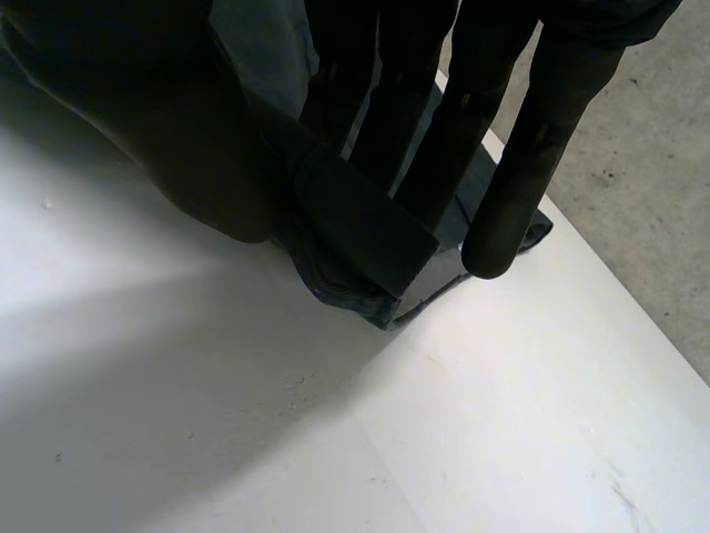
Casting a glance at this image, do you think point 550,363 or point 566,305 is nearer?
point 550,363

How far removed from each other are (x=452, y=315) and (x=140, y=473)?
7.80 inches

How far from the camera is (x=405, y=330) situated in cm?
23.9

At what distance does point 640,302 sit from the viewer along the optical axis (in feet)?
1.91

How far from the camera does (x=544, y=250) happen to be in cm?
46.3

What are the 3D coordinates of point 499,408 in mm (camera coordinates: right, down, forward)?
(85, 83, 248)

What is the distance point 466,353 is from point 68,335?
0.20 metres

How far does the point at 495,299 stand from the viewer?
0.33m

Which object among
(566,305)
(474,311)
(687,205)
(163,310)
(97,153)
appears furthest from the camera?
(687,205)

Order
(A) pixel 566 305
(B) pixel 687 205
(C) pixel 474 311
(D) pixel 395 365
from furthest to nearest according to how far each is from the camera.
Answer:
1. (B) pixel 687 205
2. (A) pixel 566 305
3. (C) pixel 474 311
4. (D) pixel 395 365

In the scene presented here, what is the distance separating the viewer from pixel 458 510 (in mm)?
187

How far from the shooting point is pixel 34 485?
11.0cm

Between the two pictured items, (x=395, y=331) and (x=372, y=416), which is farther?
(x=395, y=331)

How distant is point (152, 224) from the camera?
0.18 meters

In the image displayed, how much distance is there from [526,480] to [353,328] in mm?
121

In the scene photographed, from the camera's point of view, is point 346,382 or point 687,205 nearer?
point 346,382

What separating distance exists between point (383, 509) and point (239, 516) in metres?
0.06

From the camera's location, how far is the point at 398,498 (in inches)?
6.79

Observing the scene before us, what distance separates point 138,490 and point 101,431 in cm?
2.0

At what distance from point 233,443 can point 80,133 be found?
0.15 m

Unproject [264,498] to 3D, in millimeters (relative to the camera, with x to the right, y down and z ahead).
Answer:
(-28, 76, 141)

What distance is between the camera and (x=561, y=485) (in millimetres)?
239

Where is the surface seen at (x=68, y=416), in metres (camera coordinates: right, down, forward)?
(-0.080, 0.044, 0.122)
